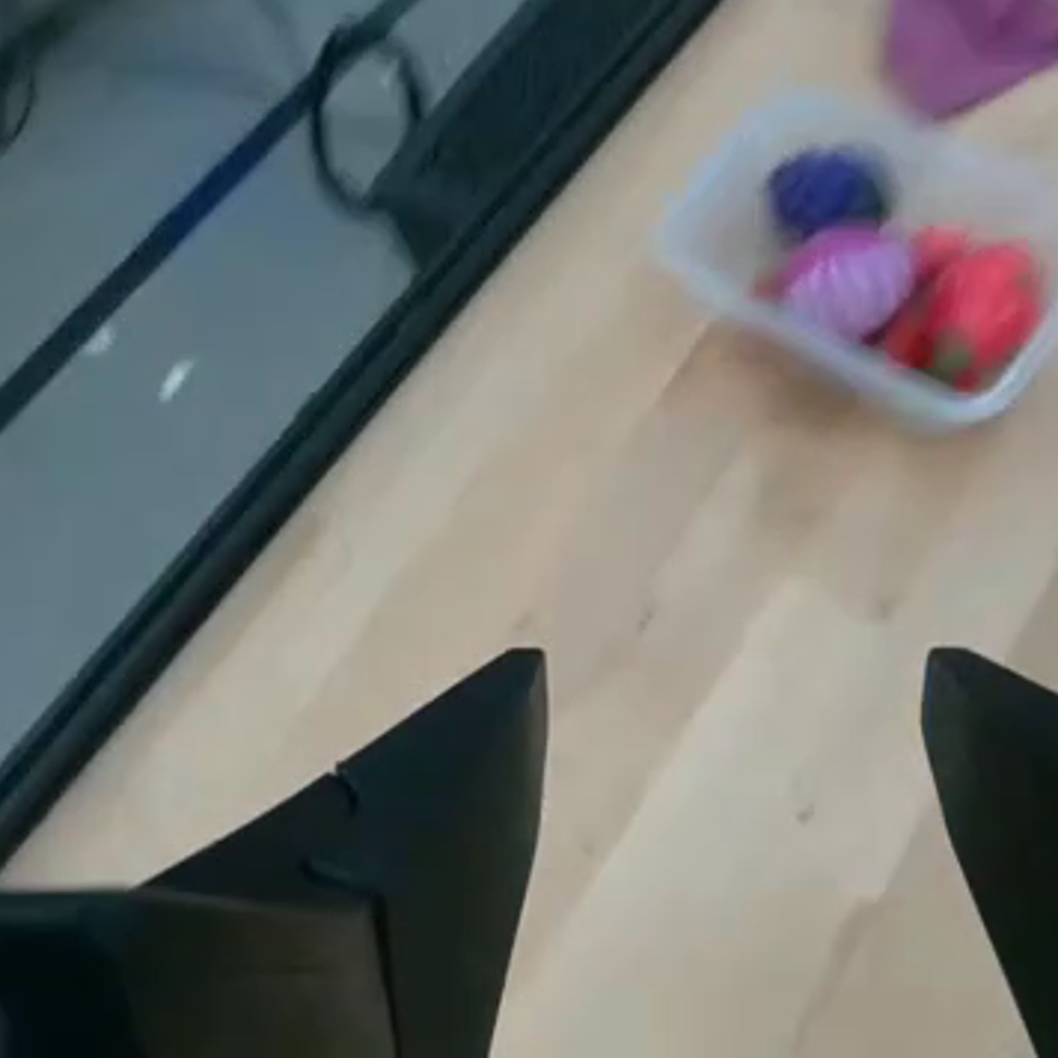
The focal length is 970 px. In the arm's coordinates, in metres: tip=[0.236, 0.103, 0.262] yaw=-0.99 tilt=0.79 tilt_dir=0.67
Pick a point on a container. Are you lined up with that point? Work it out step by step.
Container: pixel (967, 185)
Spot straight below the gripper: (750, 897)
Error right in the picture ~ 0.123 m
Error up in the picture ~ 0.335 m
Picture right, in the arm's axes = (cos(yaw), sin(yaw)) = (cos(-0.99), sin(-0.99)) = (0.549, -0.836)
Picture up, in the arm's axes = (-sin(yaw), cos(yaw)) = (0.836, 0.549)
Move = error right * picture right + error up * picture up = 0.123 * (0.549, -0.836) + 0.335 * (0.836, 0.549) = (0.348, 0.081) m
Target = tip + move = (0.236, 0.103) + (0.348, 0.081) = (0.584, 0.184) m
Distance to move = sqrt(0.348**2 + 0.081**2) = 0.357 m
Lined up (within 0.02 m)? 0.357 >= 0.02, so no
